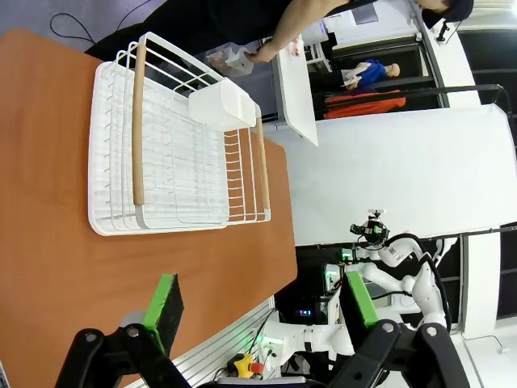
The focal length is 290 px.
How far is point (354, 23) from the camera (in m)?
4.60
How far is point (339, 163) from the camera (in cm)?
194.2
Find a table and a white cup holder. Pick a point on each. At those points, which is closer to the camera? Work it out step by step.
Table: at (48, 243), depth ≈ 34.1 cm
White cup holder: at (223, 105), depth ≈ 58.9 cm
Depths: 34.1 < 58.9
Closer to the camera: table
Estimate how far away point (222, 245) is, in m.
0.76
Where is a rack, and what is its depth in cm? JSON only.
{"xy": [174, 145], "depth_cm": 62.4}
